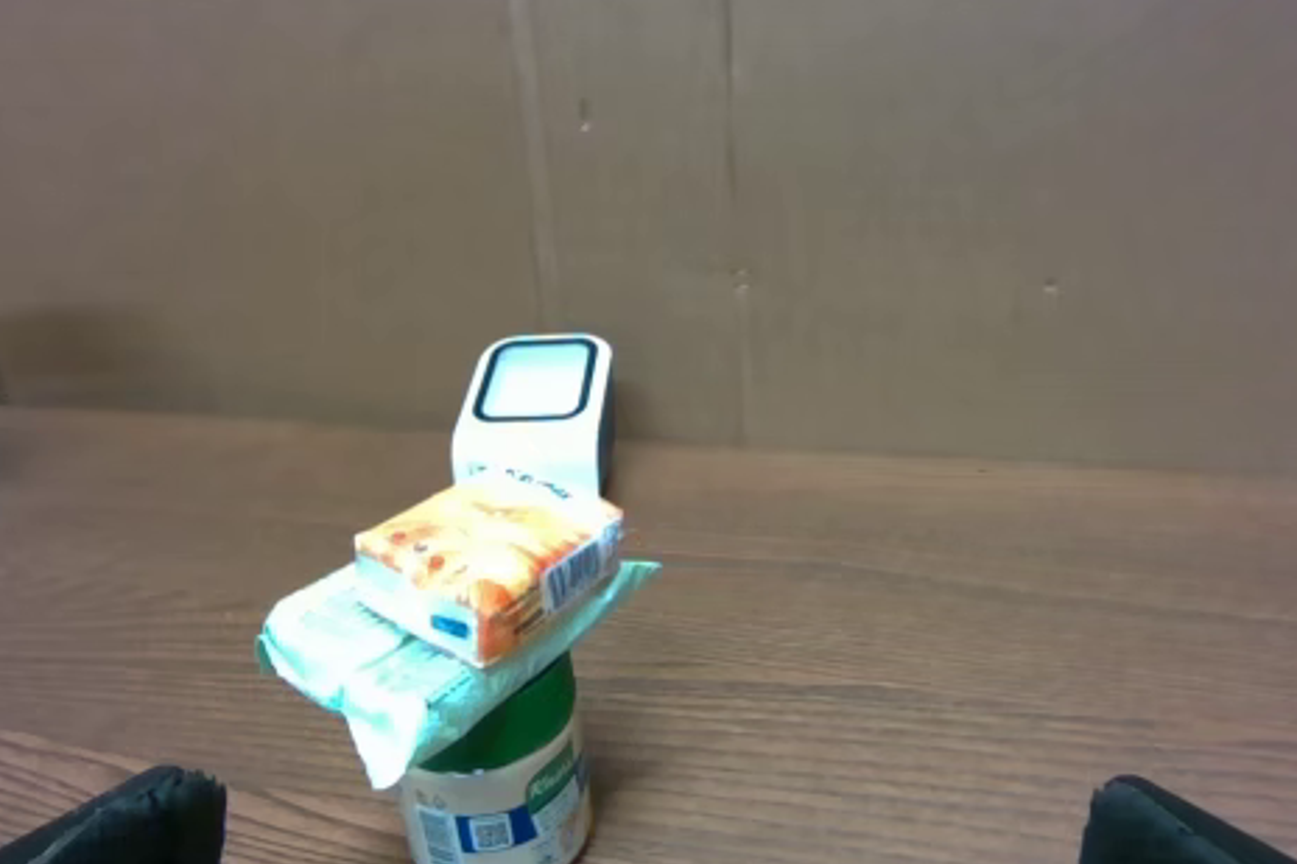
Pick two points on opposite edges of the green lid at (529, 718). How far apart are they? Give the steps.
Actual size: about 4.7 cm
Endpoints: (457, 774), (575, 684)
Apparent size = sqrt((575 - 457)^2 + (774 - 684)^2) = 148 px
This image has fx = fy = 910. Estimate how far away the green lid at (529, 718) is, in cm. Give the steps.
Distance = focal length * actual size / apparent size = 910 * 4.7 / 148 = 28.9 cm
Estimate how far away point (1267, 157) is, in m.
0.48
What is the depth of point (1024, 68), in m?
0.50
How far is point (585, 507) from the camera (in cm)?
30.4
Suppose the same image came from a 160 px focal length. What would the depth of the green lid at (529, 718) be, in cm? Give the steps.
Distance = focal length * actual size / apparent size = 160 * 4.7 / 148 = 5.1 cm
